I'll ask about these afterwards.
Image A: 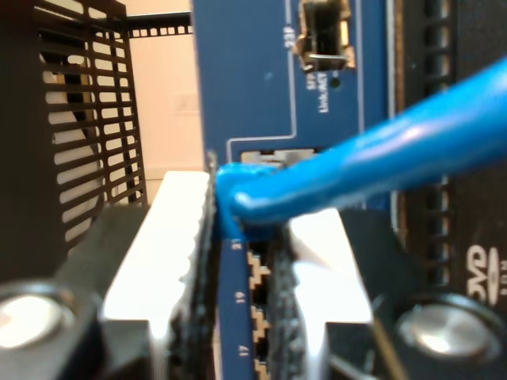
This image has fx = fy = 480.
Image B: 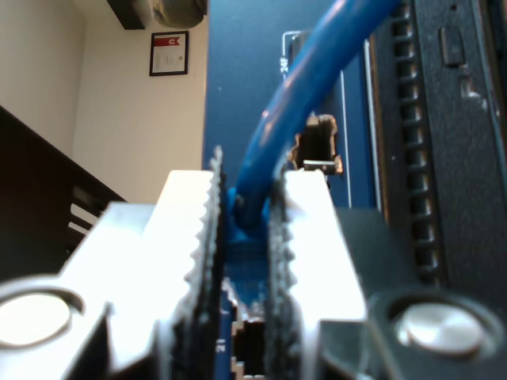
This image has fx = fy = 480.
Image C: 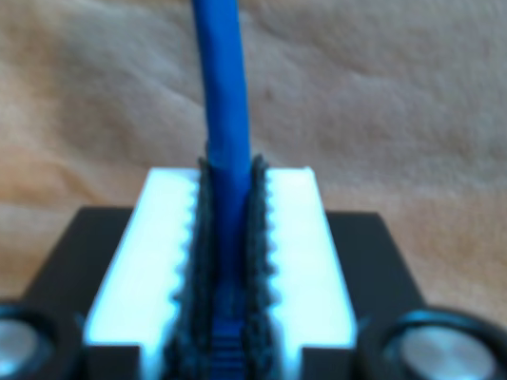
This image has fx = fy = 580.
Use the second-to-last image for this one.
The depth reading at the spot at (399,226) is 12.2 cm.
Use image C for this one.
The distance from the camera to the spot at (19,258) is 11.2 cm.
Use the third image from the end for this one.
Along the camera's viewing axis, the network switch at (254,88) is 11.3 cm out.
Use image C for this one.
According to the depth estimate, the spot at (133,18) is 10.0 cm from the camera.
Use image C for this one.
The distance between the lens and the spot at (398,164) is 10.2 cm.
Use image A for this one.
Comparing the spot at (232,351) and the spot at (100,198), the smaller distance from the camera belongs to the spot at (232,351).
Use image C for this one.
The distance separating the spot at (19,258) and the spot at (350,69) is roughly 7.2 cm.
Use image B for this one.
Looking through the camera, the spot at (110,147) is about 427.6 cm away.
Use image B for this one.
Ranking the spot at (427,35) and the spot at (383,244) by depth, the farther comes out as the spot at (427,35).
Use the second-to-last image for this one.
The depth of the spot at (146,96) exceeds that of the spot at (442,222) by 453.0 cm.
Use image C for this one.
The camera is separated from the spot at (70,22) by 10.1 cm.
